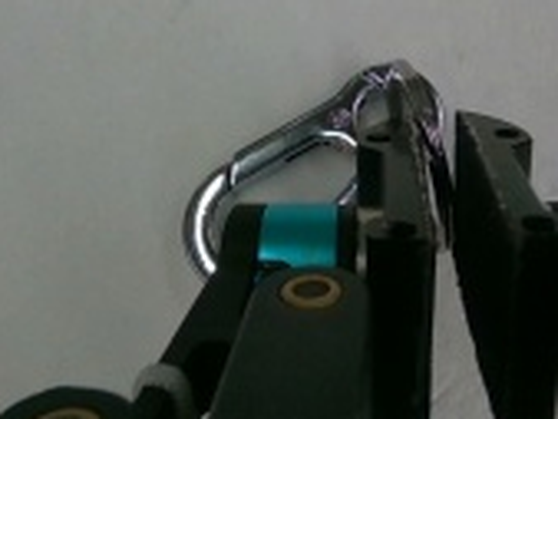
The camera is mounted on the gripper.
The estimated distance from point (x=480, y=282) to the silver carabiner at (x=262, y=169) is 0.048 m.
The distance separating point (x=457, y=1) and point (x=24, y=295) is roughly 0.089 m.
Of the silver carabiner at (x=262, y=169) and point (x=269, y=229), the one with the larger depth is the silver carabiner at (x=262, y=169).
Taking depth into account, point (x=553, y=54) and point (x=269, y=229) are 0.069 m apart.
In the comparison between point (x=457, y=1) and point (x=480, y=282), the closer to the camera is point (x=480, y=282).
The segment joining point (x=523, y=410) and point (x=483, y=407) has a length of 0.043 m.
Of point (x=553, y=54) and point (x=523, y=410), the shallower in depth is point (x=523, y=410).
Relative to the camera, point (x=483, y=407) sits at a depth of 0.120 m.
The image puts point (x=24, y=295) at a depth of 0.124 m.
